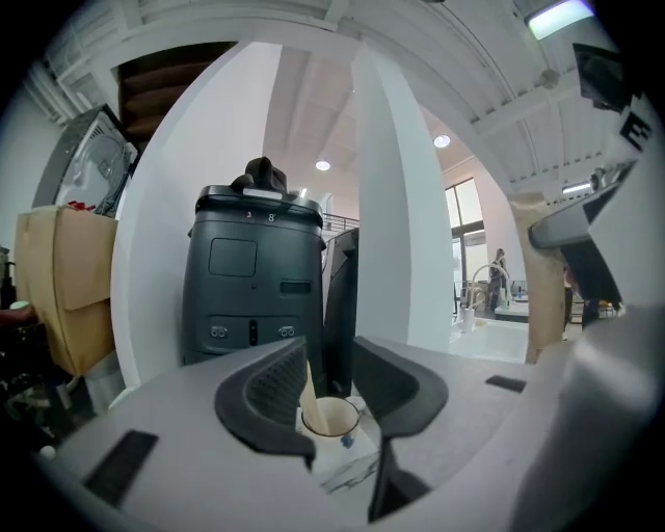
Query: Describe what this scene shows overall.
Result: A gripper with two black jaws is reaching toward a light-coloured cup with a stick-like item in it, on a marbled surface. Behind it are a large dark plastic container, white pillars and a cardboard box on the left. The room is bright, with a high white ceiling and a sink with a curved faucet in the background to the right.
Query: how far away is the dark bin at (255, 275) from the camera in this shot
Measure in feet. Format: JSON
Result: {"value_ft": 1.6}
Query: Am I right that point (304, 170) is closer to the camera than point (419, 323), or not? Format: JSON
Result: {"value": false}
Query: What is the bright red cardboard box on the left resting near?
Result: The box is brown, not red; it's near a white wall.
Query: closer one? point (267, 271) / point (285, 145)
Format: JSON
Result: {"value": "point (267, 271)"}
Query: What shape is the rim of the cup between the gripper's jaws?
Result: Round
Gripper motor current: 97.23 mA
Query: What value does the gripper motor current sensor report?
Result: The gripper motor current reads 97.23 mA.
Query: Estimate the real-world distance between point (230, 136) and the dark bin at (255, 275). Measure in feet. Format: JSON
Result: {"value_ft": 3.8}
